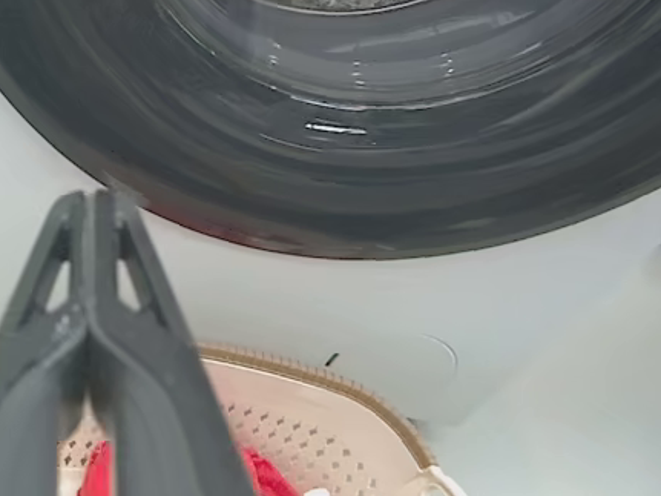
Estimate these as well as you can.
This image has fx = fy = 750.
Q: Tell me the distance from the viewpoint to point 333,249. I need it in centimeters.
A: Along the camera's viewing axis, point 333,249 is 48.1 cm out.
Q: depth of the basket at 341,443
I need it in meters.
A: In camera coordinates, the basket at 341,443 has a depth of 0.547 m.
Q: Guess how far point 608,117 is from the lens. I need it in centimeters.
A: Measured from the camera, point 608,117 is 47.3 cm away.
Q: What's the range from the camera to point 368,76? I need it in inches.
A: Measured from the camera, point 368,76 is 17.7 in away.
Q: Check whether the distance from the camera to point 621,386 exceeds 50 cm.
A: yes
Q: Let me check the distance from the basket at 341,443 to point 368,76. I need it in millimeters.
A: A string stretched from the basket at 341,443 to point 368,76 would measure 250 mm.
